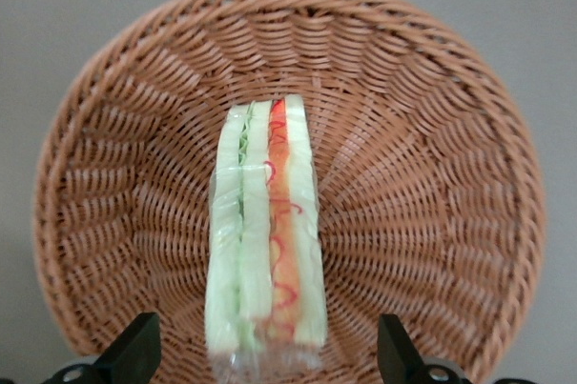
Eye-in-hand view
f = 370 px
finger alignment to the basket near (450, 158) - right by 4 in, up by 3 in
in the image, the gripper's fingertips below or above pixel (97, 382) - above
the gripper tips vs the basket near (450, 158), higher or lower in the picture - lower
